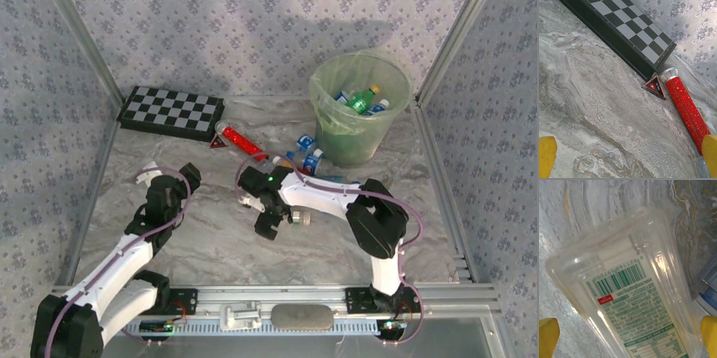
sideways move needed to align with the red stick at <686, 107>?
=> 131 mm right
